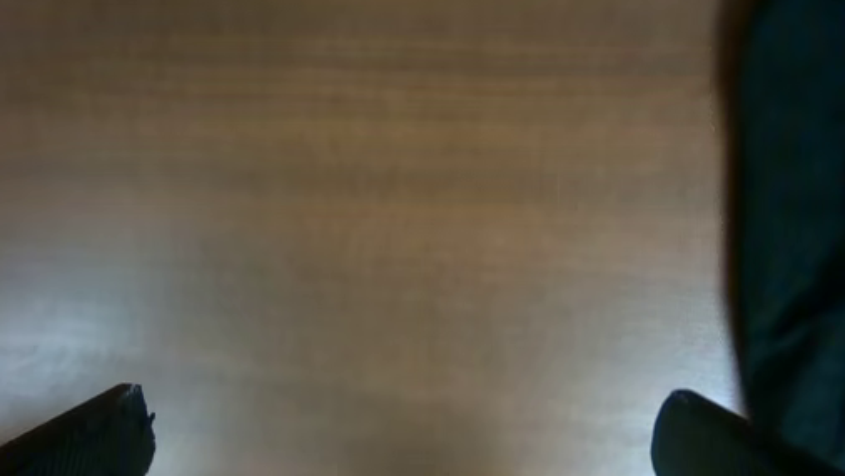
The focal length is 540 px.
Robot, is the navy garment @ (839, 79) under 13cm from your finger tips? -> No.
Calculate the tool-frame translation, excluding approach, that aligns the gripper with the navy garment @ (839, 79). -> Right 20.2cm, then up 2.6cm.
